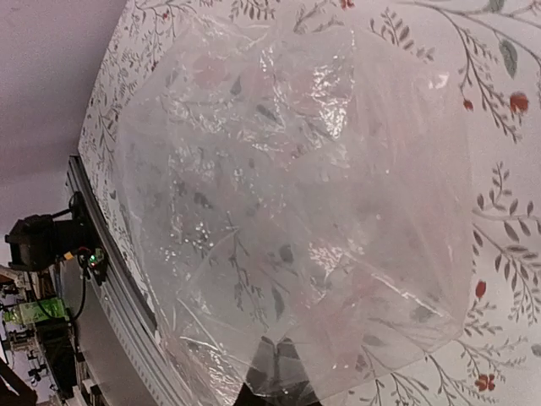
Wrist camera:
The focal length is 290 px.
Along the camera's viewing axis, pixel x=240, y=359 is 236mm out.
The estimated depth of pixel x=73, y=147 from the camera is 546mm.
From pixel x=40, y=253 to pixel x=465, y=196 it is 524mm.
